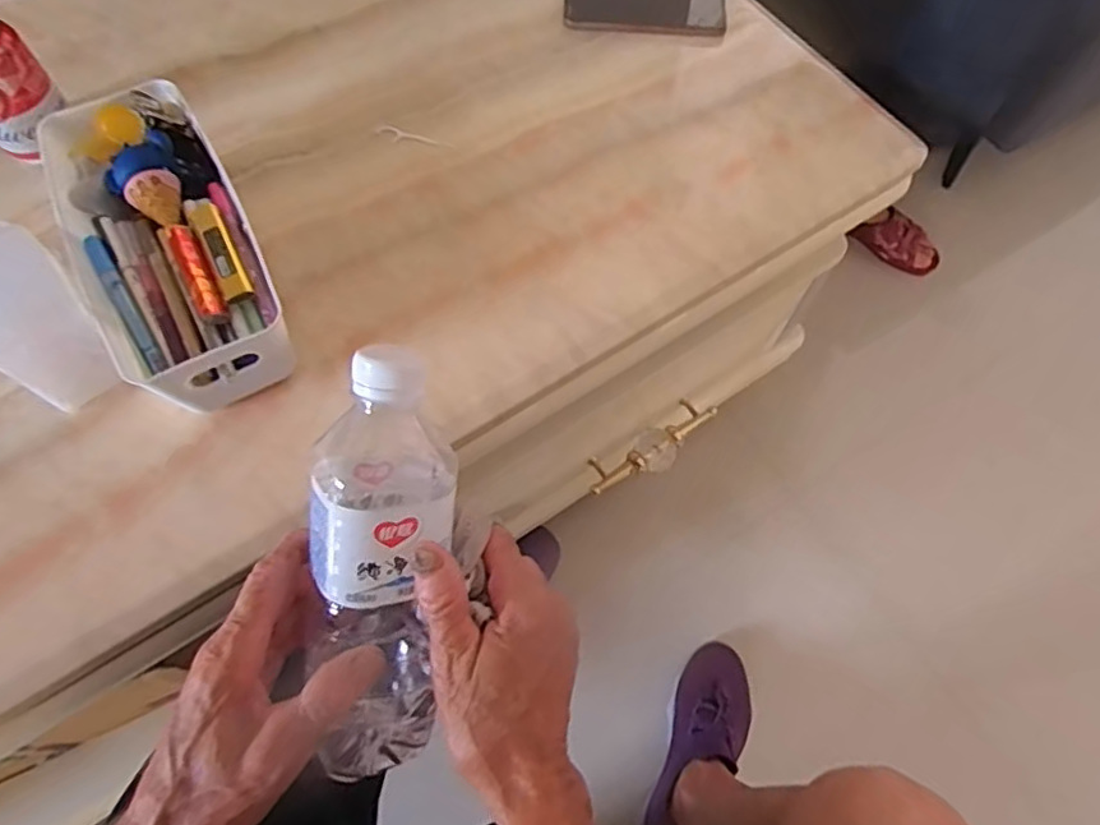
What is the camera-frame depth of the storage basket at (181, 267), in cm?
52.2
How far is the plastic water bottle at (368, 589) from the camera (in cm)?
35.2
